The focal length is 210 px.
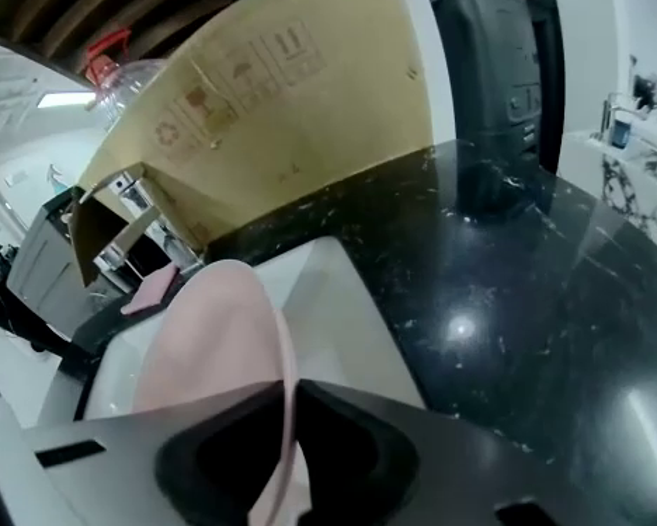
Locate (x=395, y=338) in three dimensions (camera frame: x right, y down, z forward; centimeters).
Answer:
(4.5, 4.9, 13.3)

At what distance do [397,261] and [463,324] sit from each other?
0.243 ft

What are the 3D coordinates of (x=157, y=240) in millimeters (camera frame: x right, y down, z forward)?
(-239, -36, 244)

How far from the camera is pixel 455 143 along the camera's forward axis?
1.056 ft

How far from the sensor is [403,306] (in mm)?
147

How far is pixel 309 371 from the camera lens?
13.7 centimetres

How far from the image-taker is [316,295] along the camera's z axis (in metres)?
0.185

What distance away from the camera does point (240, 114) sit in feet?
0.728

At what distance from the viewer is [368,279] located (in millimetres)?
176

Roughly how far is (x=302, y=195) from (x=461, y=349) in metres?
0.296

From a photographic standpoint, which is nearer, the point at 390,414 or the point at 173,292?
the point at 390,414

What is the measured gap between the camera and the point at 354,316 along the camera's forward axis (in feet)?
0.513

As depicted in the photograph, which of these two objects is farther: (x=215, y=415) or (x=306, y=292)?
(x=306, y=292)

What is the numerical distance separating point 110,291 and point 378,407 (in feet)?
2.465

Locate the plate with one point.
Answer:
[221, 369]

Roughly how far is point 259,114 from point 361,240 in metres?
0.202

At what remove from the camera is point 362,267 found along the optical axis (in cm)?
18.7
